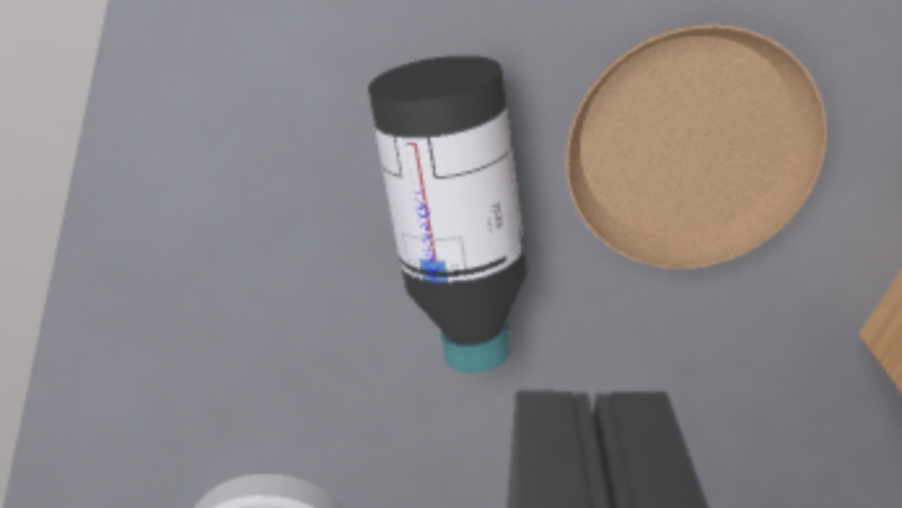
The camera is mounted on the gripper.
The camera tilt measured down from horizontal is 63°.
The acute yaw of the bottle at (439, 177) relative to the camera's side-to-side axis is 82°.
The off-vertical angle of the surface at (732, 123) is 90°.
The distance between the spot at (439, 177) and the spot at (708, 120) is 5 inches.
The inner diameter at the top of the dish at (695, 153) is 4 inches.
